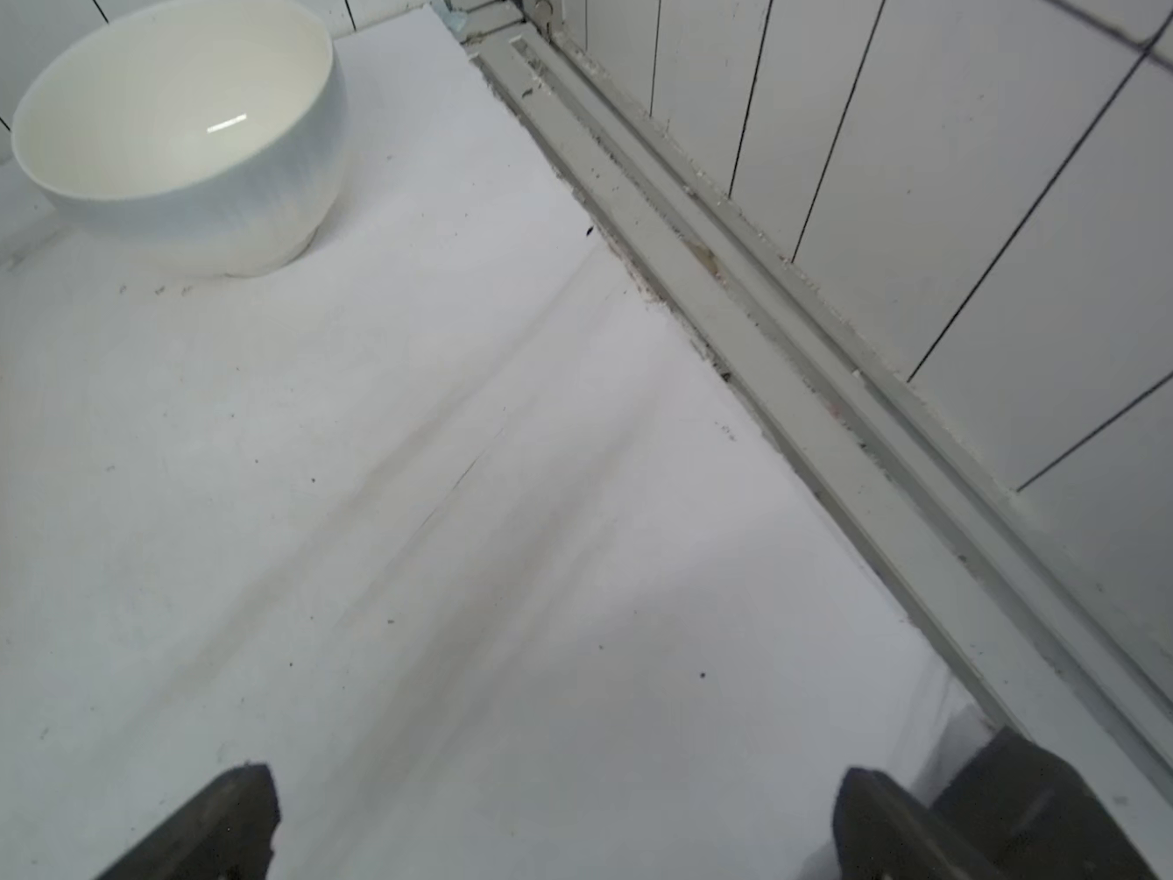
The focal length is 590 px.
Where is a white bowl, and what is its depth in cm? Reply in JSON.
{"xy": [181, 131], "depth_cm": 26.1}
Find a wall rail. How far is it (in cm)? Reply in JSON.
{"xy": [829, 378], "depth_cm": 23.2}
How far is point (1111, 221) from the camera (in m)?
0.179
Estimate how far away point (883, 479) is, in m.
0.210
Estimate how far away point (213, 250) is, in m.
0.216
